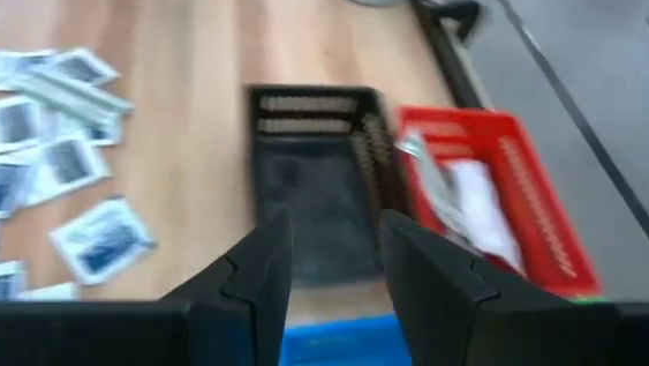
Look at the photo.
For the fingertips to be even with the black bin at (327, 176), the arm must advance 20.0 centimeters.
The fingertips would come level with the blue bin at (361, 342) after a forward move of 7.9 centimeters.
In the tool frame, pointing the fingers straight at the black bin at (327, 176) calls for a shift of 1.2 centimeters to the right and 7.1 centimeters down.
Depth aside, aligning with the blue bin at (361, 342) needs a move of 2.6 centimeters to the right and 13.0 centimeters down.
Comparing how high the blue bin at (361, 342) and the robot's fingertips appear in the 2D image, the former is lower.
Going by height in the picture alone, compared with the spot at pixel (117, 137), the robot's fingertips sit lower.
